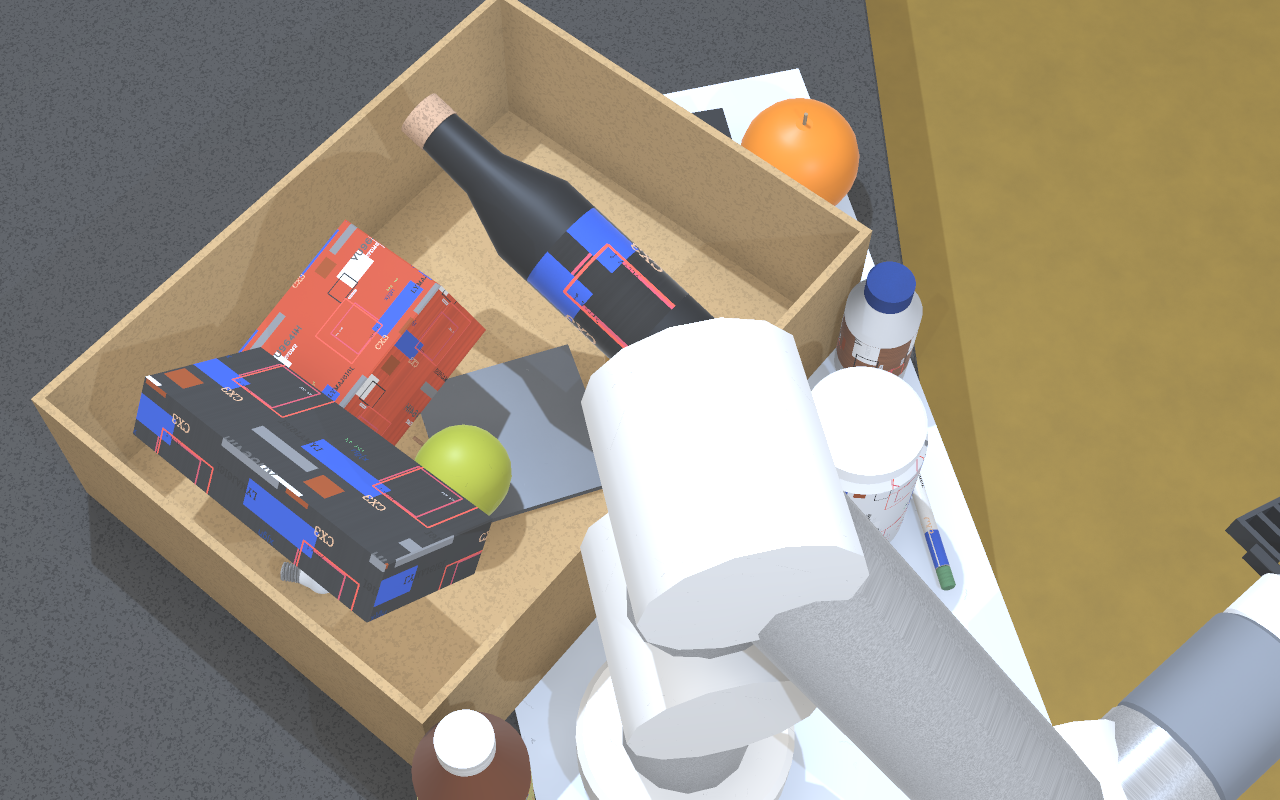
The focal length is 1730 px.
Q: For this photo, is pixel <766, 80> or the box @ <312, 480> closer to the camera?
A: The box @ <312, 480>.
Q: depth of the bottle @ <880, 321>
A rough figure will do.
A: 42 inches or so.
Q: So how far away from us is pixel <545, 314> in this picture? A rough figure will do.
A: Depth: 45 inches.
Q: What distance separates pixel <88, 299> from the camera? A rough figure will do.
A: Around 45 inches.
